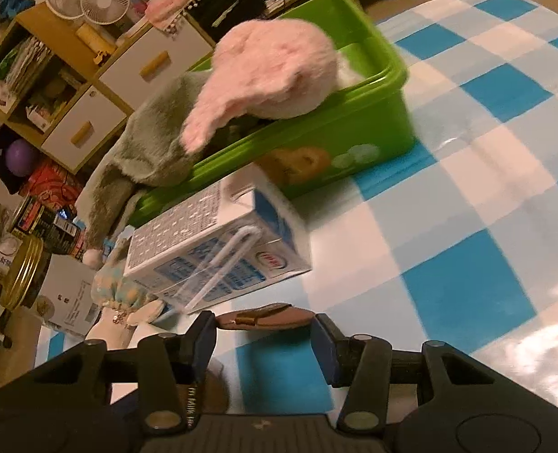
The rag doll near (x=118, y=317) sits 9.4 in from the camera.
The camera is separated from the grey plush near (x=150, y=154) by 8.1 in.
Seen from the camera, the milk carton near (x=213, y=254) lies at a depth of 7.4 in.
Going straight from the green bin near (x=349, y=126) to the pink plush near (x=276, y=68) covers 2.6 in.
